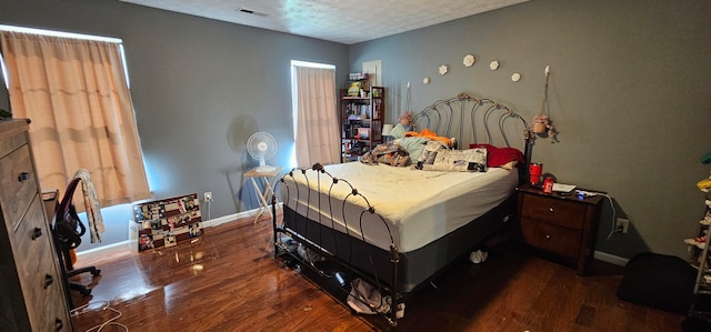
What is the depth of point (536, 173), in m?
2.914
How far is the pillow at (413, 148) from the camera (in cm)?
348.5
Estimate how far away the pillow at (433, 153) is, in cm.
327.0
